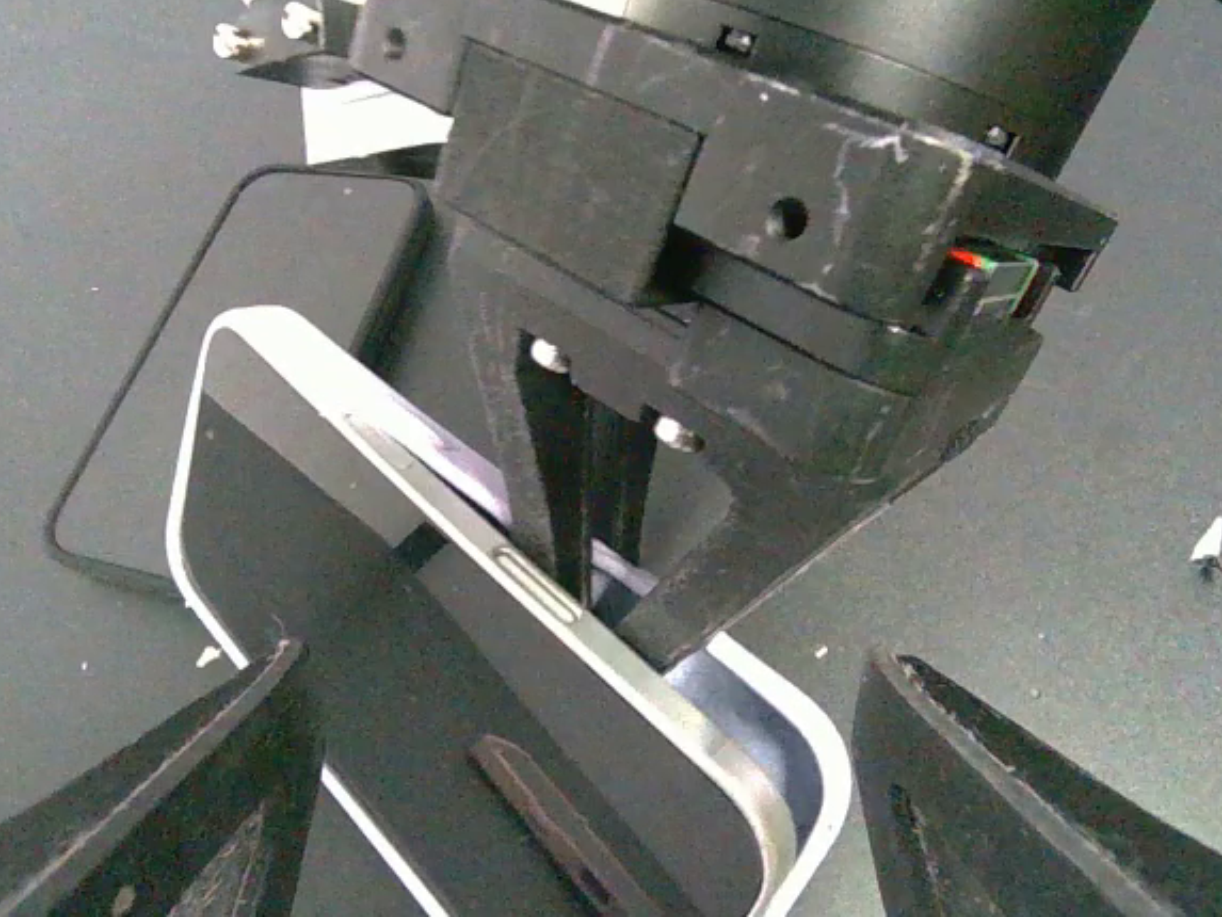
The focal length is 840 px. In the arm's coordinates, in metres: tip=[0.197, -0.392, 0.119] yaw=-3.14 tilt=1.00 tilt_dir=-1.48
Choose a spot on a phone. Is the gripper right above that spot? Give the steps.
Phone: at (525, 773)
Spot straight below the gripper: (611, 739)
Offset right in the image ≈ -0.017 m
Offset up in the image ≈ -0.001 m
Image right, in the arm's axes = (cos(yaw), sin(yaw)) = (cos(-3.14), sin(-3.14)) = (-1.000, -0.002)
Image up, in the arm's axes = (-sin(yaw), cos(yaw)) = (0.002, -1.000)
Move = offset right * image right + offset up * image up = -0.017 * (-1.000, -0.002) + (-0.001) * (0.002, -1.000) = (0.017, 0.001) m
New position = tip + move = (0.197, -0.392) + (0.017, 0.001) = (0.214, -0.391) m
Length of the move = sqrt(0.017^2 + 0.001^2) = 0.017 m
Lined up (within 0.02 m)? 0.017 < 0.02, so yes
